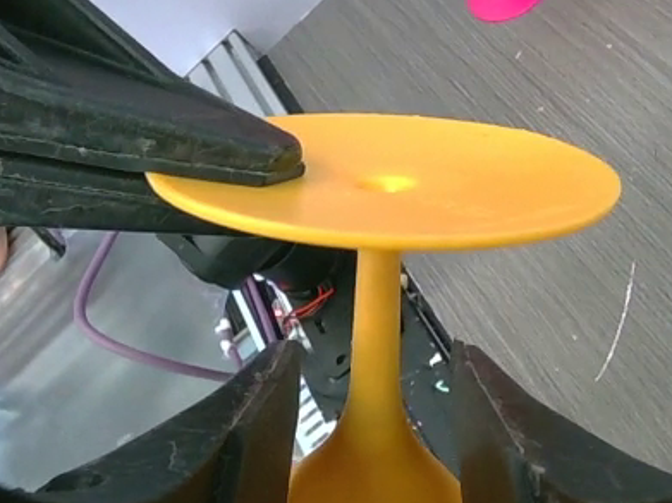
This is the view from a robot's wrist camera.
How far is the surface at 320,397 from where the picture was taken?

About 0.501 meters from the camera.

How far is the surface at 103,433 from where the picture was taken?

About 0.624 meters from the camera.

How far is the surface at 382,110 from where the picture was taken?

About 0.579 meters from the camera.

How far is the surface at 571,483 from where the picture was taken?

About 0.069 meters from the camera.

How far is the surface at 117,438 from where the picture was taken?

About 0.611 meters from the camera.

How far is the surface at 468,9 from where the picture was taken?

About 0.567 meters from the camera.

